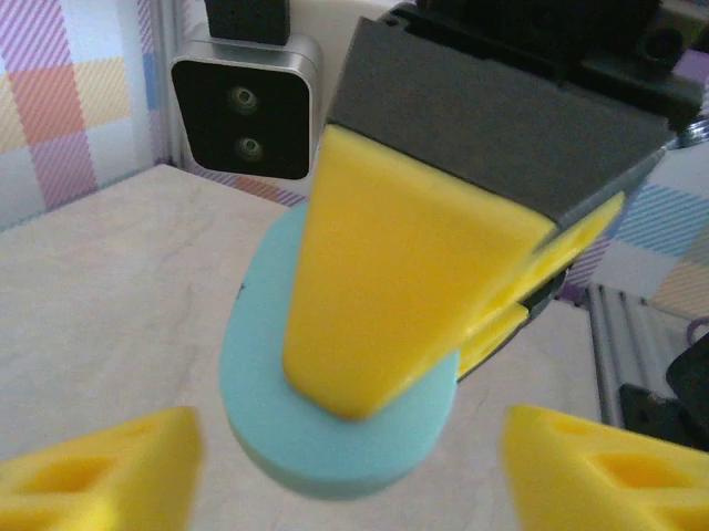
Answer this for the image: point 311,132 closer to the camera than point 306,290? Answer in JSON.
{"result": false}
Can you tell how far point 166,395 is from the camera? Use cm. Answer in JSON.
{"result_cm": 37.7}
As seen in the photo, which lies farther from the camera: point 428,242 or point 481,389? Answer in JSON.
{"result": "point 481,389"}
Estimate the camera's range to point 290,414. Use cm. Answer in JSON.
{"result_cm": 6.9}
